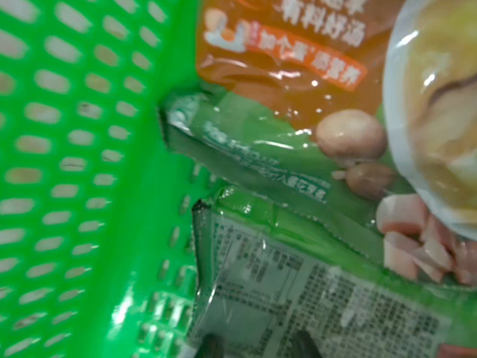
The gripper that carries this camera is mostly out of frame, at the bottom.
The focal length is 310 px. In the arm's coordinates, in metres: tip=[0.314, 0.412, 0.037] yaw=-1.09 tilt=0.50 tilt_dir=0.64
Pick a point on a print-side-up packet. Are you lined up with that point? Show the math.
Print-side-up packet: pixel (318, 313)
Going straight down, the gripper lands at: (256, 349)
Offset right in the picture ≈ 0.019 m
Offset up in the picture ≈ 0.012 m
Picture right, in the arm's axes = (cos(yaw), sin(yaw)) = (cos(-1.09), sin(-1.09)) = (0.462, -0.887)
Picture up, in the arm's axes = (-sin(yaw), cos(yaw)) = (0.887, 0.462)
Move = offset right × picture right + offset up × picture up = 0.019 × (0.462, -0.887) + 0.012 × (0.887, 0.462) = (0.019, -0.011) m
Goal = tip + move = (0.314, 0.412) + (0.019, -0.011) = (0.333, 0.401) m
Length of the move = √(0.019² + (-0.011)²) = 0.022 m
Lined up (within 0.02 m)? 0.022 ≥ 0.02, so no
